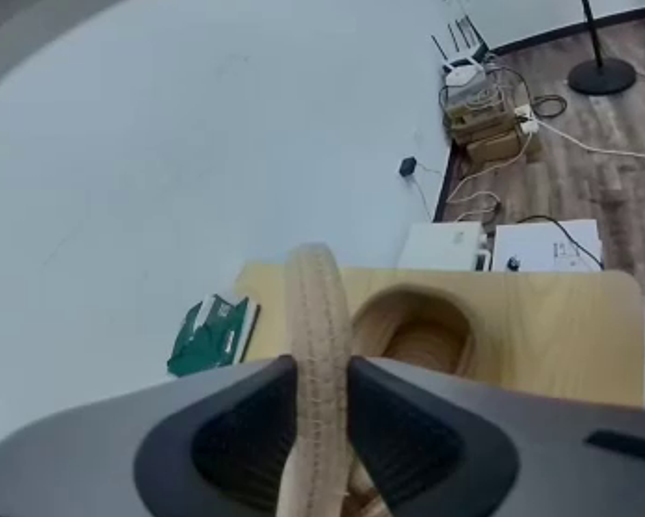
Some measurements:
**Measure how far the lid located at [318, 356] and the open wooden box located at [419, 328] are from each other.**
About 7.6 inches.

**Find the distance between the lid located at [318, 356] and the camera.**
Depth: 4.2 inches.

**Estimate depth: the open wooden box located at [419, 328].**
Somewhere near 10.7 inches.

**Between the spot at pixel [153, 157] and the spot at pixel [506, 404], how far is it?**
About 22.9 inches apart.

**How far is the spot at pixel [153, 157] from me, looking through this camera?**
Maybe 18.0 inches.

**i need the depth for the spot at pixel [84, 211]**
It's about 15.2 inches away.

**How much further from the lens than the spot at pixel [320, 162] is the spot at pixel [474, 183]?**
Estimated 21.9 inches.

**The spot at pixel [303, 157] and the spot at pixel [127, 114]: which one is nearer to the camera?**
Going with the spot at pixel [127, 114].

